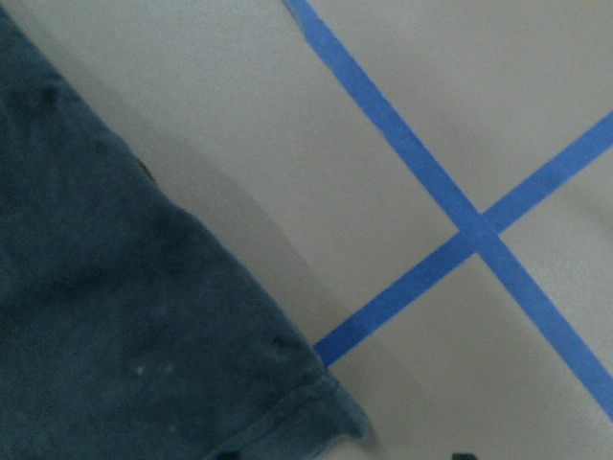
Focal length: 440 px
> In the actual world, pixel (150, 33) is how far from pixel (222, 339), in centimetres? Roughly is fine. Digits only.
13
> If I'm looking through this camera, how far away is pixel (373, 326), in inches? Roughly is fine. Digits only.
7
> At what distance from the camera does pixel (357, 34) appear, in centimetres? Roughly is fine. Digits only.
17
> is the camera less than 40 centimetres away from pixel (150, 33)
Yes.
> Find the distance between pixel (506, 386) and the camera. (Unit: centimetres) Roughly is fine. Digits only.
17
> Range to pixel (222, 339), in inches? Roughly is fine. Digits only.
6
